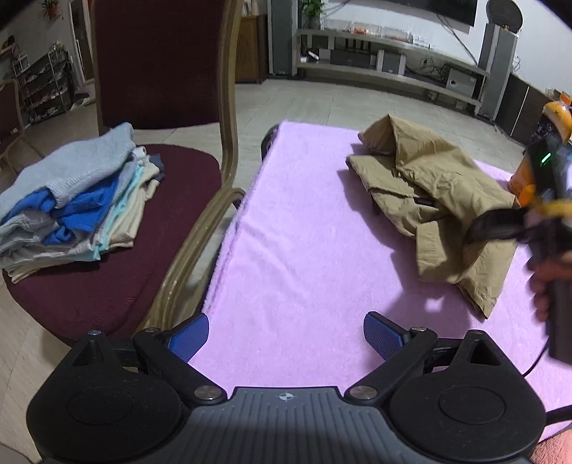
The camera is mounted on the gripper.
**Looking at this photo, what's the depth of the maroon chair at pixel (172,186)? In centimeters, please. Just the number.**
37.3

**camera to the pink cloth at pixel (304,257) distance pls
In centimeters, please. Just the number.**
35.0

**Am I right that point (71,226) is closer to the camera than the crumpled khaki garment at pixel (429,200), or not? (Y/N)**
Y

